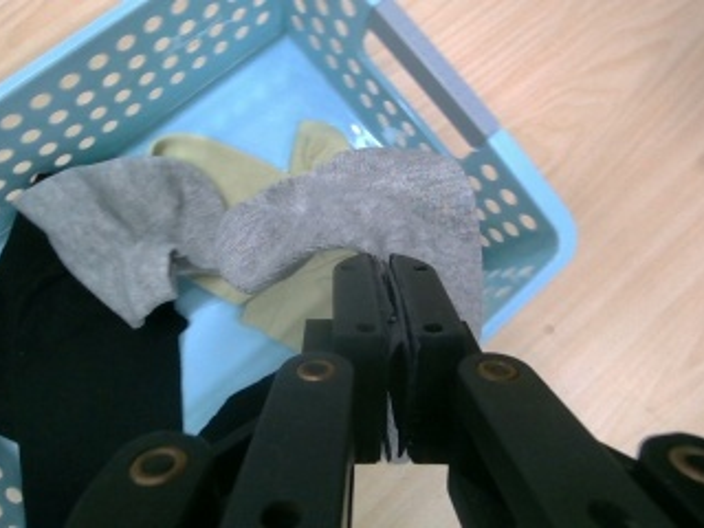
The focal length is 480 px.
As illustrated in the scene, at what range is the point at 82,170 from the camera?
22.9 cm

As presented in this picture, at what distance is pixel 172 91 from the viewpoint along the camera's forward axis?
0.869 feet

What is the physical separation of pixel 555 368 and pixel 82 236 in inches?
10.94

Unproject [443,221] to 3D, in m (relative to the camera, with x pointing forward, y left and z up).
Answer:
(0.135, -0.025, 0.012)

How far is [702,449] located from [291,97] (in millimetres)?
274

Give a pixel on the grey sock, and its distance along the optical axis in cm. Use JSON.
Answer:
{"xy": [353, 216], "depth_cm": 13.0}

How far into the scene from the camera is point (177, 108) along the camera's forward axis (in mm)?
278

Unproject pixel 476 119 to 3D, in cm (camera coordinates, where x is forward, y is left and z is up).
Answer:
(21.8, -5.6, 6.5)

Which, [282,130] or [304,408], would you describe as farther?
[282,130]

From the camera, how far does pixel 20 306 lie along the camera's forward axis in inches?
9.29

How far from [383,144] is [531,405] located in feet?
0.809

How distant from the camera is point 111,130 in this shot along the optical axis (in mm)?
253

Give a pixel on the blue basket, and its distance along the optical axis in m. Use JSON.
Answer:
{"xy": [526, 207], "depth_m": 0.228}

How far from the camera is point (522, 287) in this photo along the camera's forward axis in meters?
0.215

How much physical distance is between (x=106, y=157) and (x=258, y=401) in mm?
165

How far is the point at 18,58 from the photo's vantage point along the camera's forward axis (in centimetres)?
27.1

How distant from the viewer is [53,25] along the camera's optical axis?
0.904ft

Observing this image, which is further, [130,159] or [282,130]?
[282,130]

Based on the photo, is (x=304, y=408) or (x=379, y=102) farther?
(x=379, y=102)
